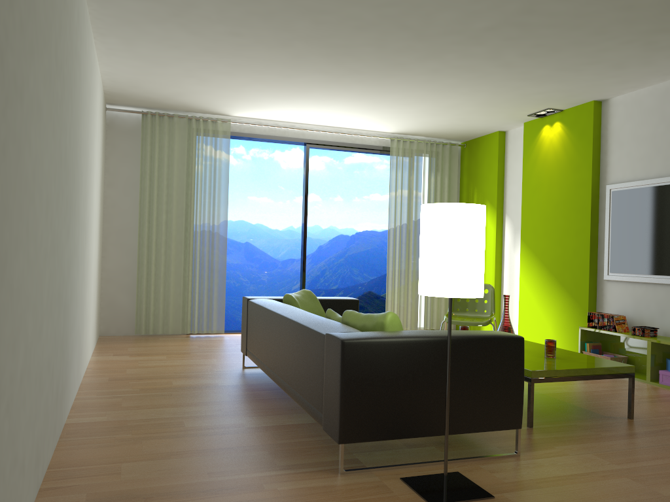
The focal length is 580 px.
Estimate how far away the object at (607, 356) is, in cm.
548.1
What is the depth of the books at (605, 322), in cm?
546.5
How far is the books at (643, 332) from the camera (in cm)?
508.0
